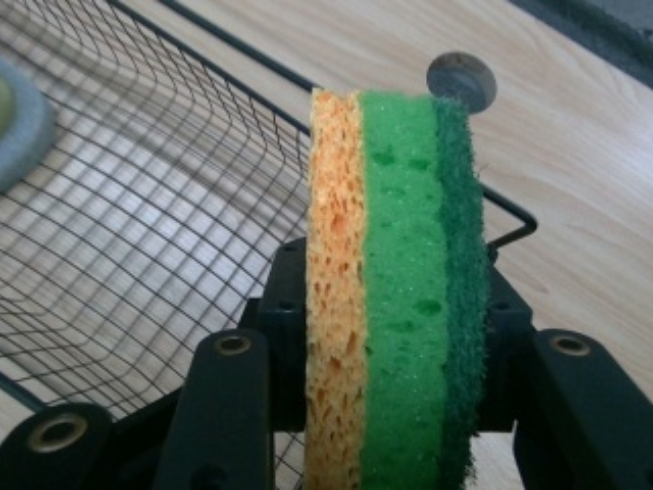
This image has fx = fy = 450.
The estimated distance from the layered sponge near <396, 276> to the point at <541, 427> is 0.031 m.
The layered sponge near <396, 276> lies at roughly 0.066 m from the camera.
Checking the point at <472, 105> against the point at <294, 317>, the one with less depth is the point at <294, 317>.
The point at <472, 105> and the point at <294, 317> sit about 0.267 m from each other.
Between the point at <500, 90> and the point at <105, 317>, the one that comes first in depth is the point at <105, 317>.
